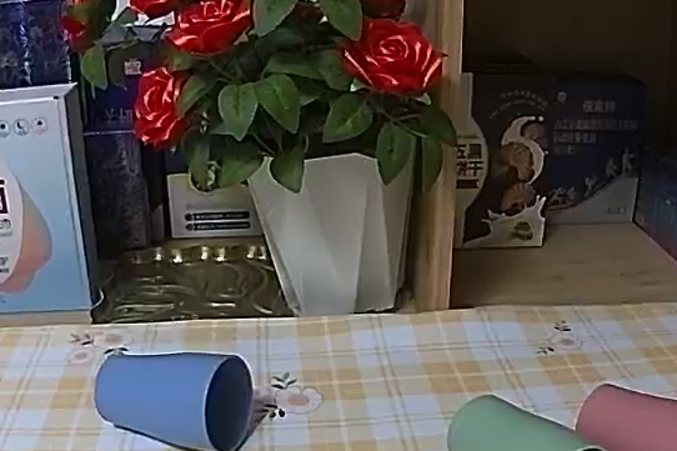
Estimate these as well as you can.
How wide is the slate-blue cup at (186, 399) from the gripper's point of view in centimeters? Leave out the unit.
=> 6.5
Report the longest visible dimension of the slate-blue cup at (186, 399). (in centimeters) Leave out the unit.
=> 11.8
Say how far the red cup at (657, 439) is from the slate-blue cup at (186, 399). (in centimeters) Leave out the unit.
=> 31.8
